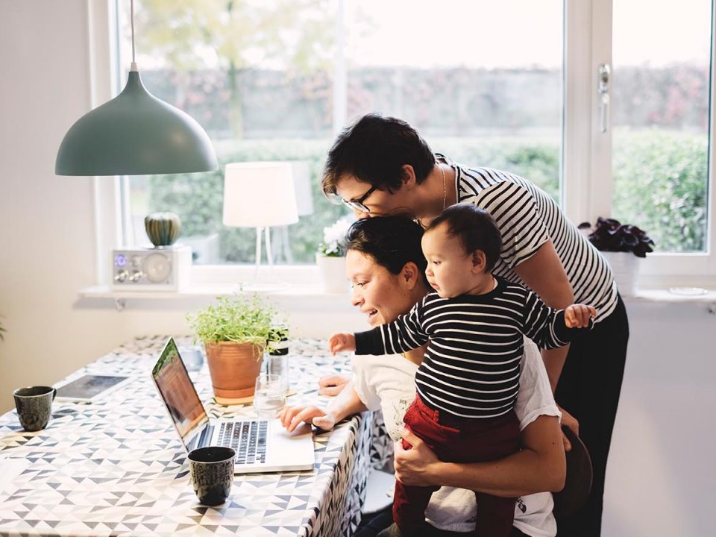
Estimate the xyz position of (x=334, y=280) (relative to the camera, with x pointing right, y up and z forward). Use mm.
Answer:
(-82, -43, 2771)

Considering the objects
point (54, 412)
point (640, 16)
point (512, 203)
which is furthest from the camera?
point (640, 16)

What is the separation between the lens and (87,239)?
292cm

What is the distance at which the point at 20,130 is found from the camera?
114 inches

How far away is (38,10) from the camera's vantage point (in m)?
2.86

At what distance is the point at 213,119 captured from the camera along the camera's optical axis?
117 inches

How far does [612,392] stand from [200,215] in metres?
1.72

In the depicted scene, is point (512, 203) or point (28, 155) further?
point (28, 155)

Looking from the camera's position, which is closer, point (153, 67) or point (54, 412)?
point (54, 412)

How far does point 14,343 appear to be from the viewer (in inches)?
118

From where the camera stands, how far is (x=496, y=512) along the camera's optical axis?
4.84ft

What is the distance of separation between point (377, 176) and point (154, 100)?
2.21 ft

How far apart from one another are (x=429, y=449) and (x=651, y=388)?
1.55m

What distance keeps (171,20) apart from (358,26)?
695 mm

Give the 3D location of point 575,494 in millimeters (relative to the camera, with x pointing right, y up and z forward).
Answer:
(441, -458, 1594)

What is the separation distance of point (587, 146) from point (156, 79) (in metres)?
1.61

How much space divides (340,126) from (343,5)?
433mm

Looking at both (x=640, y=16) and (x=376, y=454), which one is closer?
(x=376, y=454)

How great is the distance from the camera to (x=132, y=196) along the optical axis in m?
3.04

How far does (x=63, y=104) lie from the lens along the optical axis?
9.45 ft

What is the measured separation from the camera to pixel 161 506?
1.46m

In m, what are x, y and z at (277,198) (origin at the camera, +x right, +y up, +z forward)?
(-0.27, 0.23, 2.65)

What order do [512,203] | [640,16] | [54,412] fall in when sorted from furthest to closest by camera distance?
[640,16] > [54,412] > [512,203]
